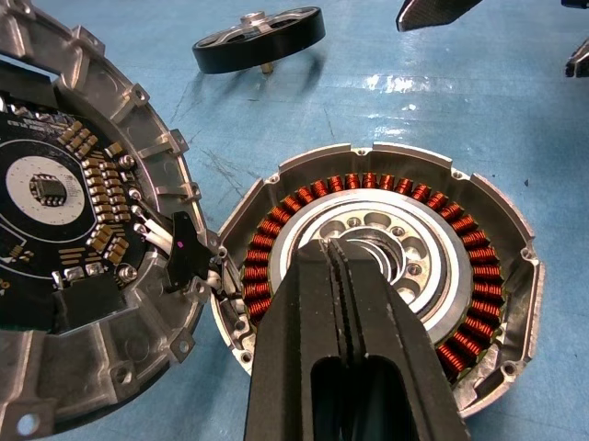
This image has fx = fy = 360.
i need the depth for the surface at (274, 231)
Give it in centimeters. A rough figure will do. Answer in a sentence.
From the look of it, the surface at (274, 231) is 12 centimeters from the camera.
distance from the surface at (220, 212) to the surface at (274, 231)? Give it in centimeters. A rough figure will do. Answer in a sentence.
From the surface at (220, 212) to the surface at (274, 231) it is 5 centimeters.
farther from camera: the surface at (232, 224) than the surface at (563, 130)? Write 1 for yes and 0 for no.
0
If I'm looking through this camera, how far away is the surface at (220, 212)? Give it in centimeters. A rough figure will do. Answer in a sentence.
Looking through the camera, the surface at (220, 212) is about 17 centimeters away.
If I drew a straight line from the surface at (232, 224) to the surface at (563, 130), how long would it be? Give it in centimeters. A rough figure will do. Answer in a sentence.
The distance from the surface at (232, 224) to the surface at (563, 130) is 17 centimeters.
The surface at (578, 277) — depth? Give it in centimeters. A rough figure will do. Answer in a sentence.
Relative to the camera, the surface at (578, 277) sits at a depth of 13 centimeters.
the depth at the surface at (132, 36)? Give it in centimeters. A rough figure will do. Answer in a sentence.
The estimated depth of the surface at (132, 36) from the camera is 31 centimeters.
